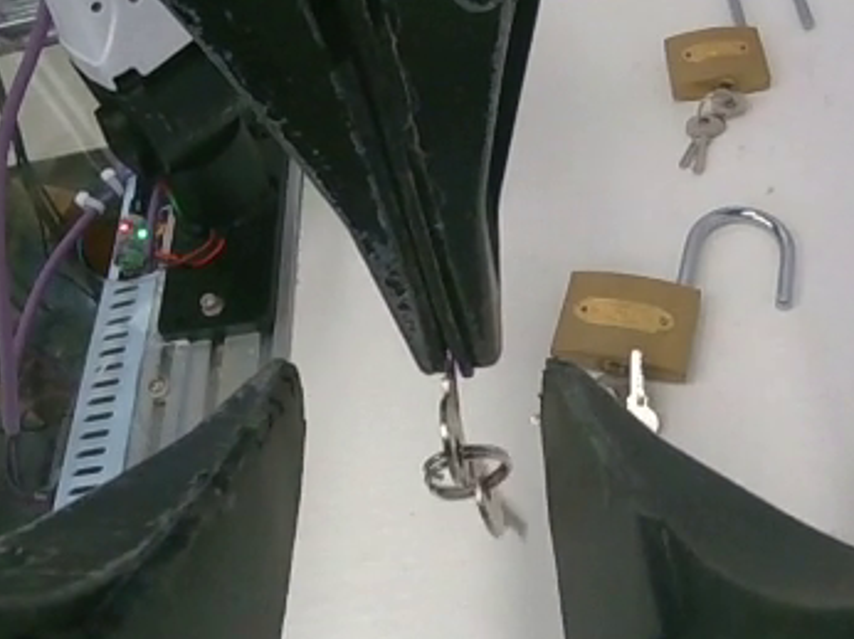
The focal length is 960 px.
Measured across, the small rectangular brass padlock located at (618, 314) comes to 6.4 centimetres.
The key located at (635, 371) lies at roughly 46.1 centimetres from the camera.
